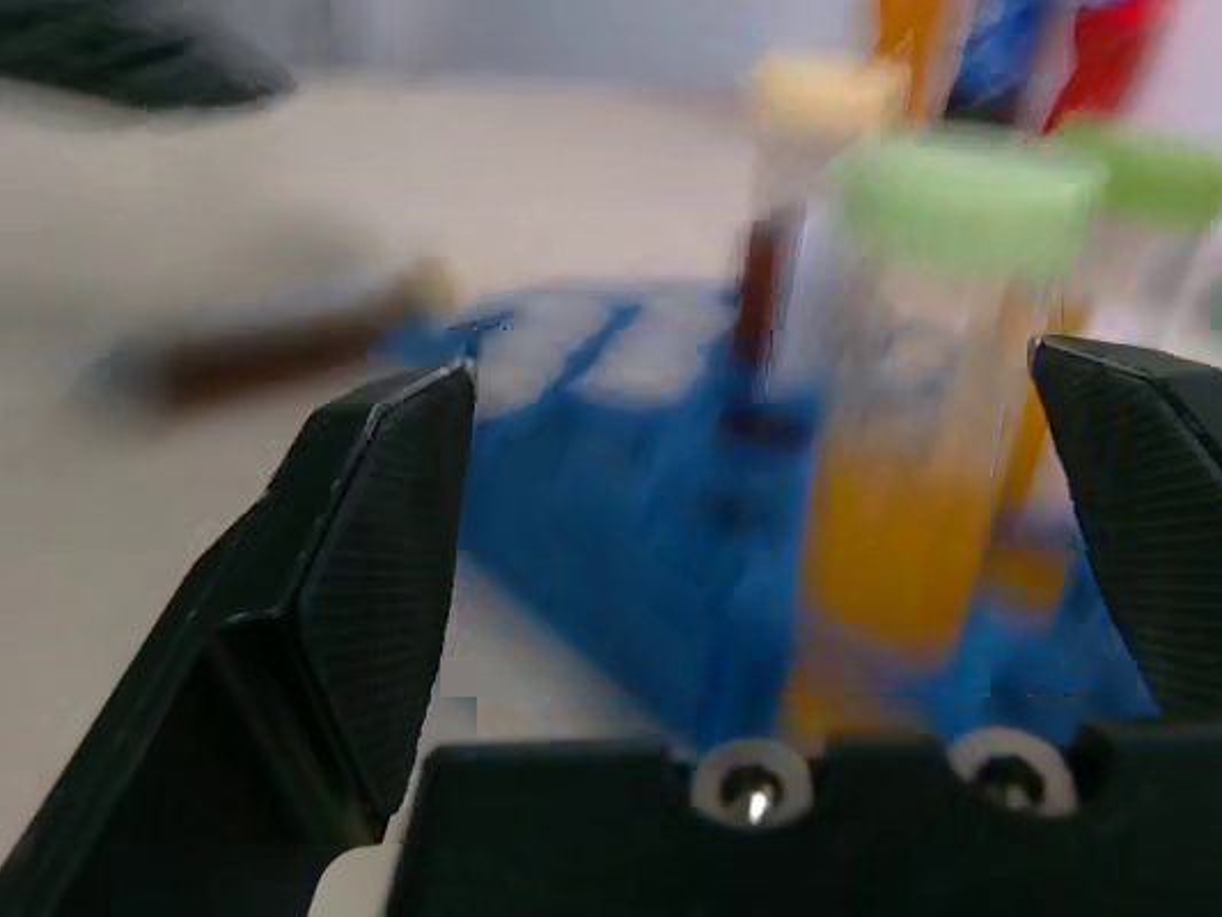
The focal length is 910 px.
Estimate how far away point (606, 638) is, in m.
0.18
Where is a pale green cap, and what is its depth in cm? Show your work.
Location: (959, 205)
Opposite edges: (836, 178), (1090, 229)
Apparent span = √((1090 - 836)² + (229 - 178)²) = 259 px
Real span ≈ 3.4 cm
Distance from the camera = focal length × real span / apparent span = 910 × 3.4 / 259 = 11.9 cm
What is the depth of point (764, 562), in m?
0.16
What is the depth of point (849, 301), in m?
0.13
